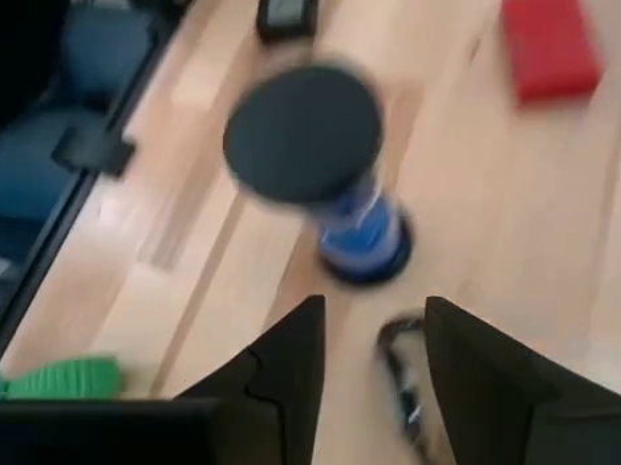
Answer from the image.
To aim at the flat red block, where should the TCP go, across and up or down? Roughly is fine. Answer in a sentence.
Slide 9 centimetres right and 7 centimetres up.
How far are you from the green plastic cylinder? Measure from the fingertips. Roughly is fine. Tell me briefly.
Around 16 centimetres, I'd say.
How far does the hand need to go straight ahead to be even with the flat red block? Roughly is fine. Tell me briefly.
Approximately 12 centimetres.
